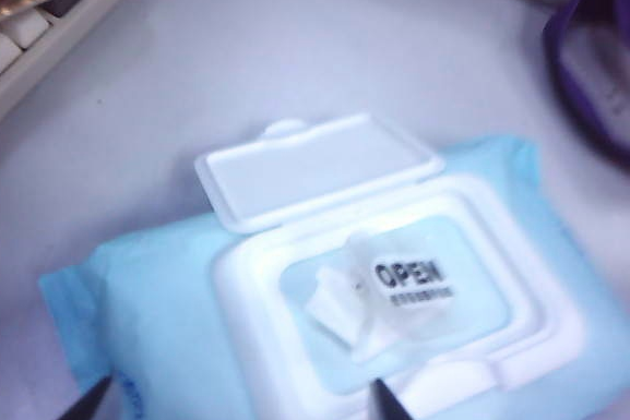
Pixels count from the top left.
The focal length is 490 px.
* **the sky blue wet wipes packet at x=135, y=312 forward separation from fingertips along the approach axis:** 2.3 in
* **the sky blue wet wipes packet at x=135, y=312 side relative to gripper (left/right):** left
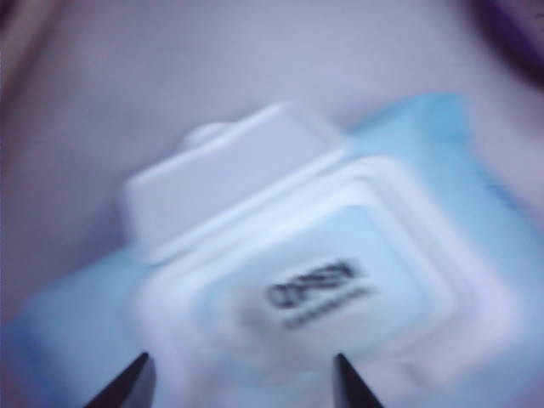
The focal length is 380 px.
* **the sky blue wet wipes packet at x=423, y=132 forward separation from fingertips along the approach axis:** 3.6 in
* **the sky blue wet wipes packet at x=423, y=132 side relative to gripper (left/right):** right
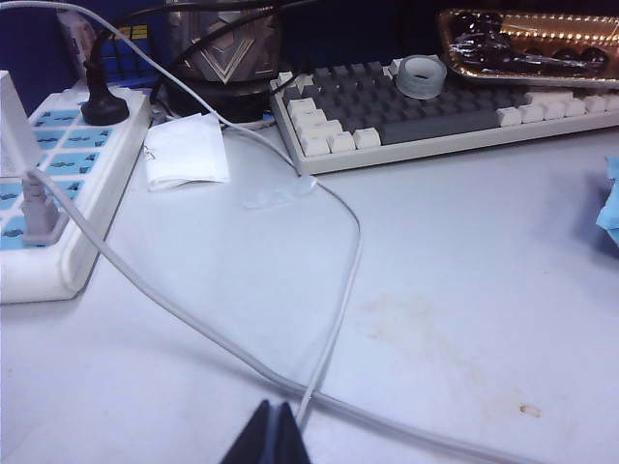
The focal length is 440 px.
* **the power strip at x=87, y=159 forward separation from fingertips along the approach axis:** 10.6 in
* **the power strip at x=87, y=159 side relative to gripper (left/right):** left
